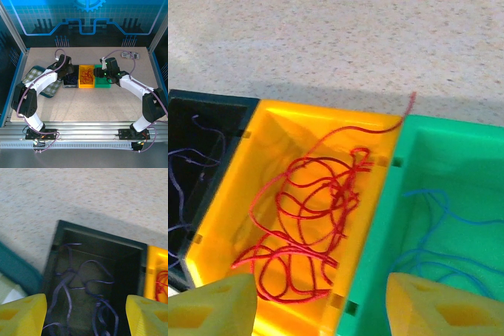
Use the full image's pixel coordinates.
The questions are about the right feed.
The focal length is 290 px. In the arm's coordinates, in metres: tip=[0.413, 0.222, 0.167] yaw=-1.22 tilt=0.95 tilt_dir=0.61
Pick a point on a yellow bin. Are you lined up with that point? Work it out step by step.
Yellow bin: pixel (227, 214)
Spot straight below the gripper: (367, 300)
Gap right in the picture ≈ -0.106 m
Gap up in the picture ≈ 0.064 m
Picture right, in the arm's axes = (cos(yaw), sin(yaw)) = (cos(-1.22), sin(-1.22)) = (0.344, -0.939)
Picture up, in the arm's axes = (-sin(yaw), cos(yaw)) = (0.939, 0.344)
Move = gap right × picture right + gap up × picture up = -0.106 × (0.344, -0.939) + 0.064 × (0.939, 0.344) = (0.024, 0.122) m
Target = tip + move = (0.413, 0.222) + (0.024, 0.122) = (0.437, 0.344) m
Length of the move = √(0.024² + 0.122²) = 0.124 m
Lined up (within 0.02 m)? 0.124 ≥ 0.02, so no
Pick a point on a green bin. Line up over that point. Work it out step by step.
Green bin: pixel (434, 148)
Spot straight below the gripper: (367, 300)
Gap right in the picture ≈ 0.050 m
Gap up in the picture ≈ 0.093 m
Picture right, in the arm's axes = (cos(yaw), sin(yaw)) = (cos(-1.22), sin(-1.22)) = (0.344, -0.939)
Picture up, in the arm's axes = (-sin(yaw), cos(yaw)) = (0.939, 0.344)
Move = gap right × picture right + gap up × picture up = 0.050 × (0.344, -0.939) + 0.093 × (0.939, 0.344) = (0.105, -0.015) m
Target = tip + move = (0.413, 0.222) + (0.105, -0.015) = (0.518, 0.207) m
Length of the move = √(0.105² + (-0.015)²) = 0.106 m
Lined up before moving (within 0.02 m)? 0.106 ≥ 0.02, so no
